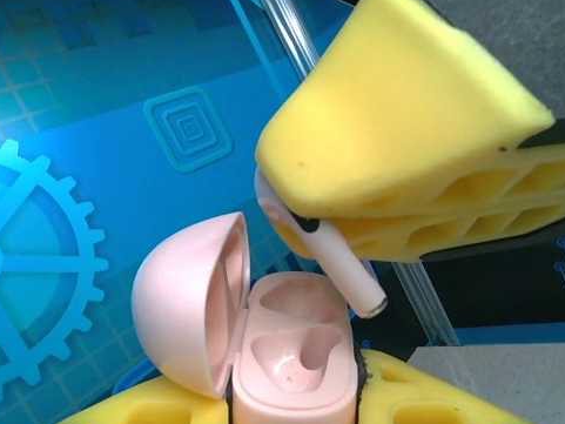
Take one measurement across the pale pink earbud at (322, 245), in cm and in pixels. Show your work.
True size ≈ 3.0 cm
Opposite edges: (256, 174), (382, 309)
Apparent size = √((382 − 256)² + (309 − 174)²) = 185 px
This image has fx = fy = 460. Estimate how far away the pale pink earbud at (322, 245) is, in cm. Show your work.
Distance = focal length × true size / apparent size = 460 × 3.0 / 185 = 7.5 cm
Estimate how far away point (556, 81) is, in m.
0.061
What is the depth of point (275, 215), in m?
0.078
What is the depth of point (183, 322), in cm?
7.0
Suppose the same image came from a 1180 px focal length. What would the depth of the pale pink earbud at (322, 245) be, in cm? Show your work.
Distance = focal length × true size / apparent size = 1180 × 3.0 / 185 = 19.1 cm
